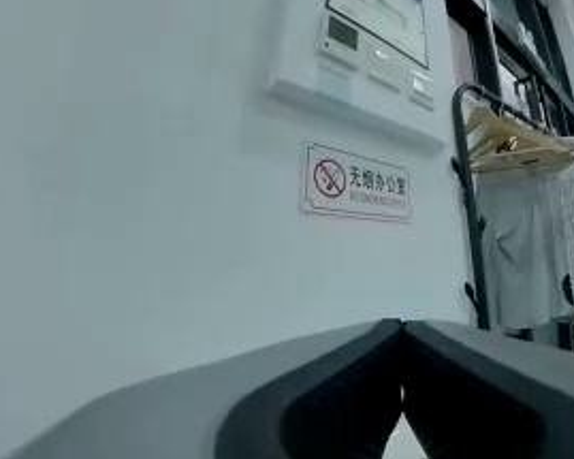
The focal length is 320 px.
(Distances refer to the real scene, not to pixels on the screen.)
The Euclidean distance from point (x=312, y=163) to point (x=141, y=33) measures 314 millimeters.
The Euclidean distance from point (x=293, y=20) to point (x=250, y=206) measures 303 millimeters.
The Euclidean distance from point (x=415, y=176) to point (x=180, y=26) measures 511 millimeters.
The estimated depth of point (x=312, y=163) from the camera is 519 millimeters.
